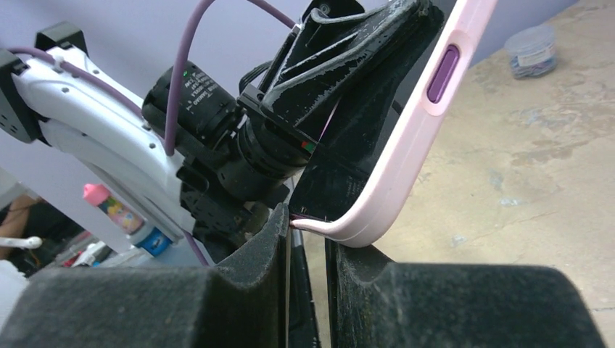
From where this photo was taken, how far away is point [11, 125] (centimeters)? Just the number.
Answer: 32.5
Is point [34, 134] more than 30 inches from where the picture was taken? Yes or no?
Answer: no
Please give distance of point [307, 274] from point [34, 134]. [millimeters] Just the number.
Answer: 349
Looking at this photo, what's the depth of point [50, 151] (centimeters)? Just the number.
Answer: 74.1
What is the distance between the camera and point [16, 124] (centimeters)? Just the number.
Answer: 31.9
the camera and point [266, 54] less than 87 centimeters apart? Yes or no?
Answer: yes
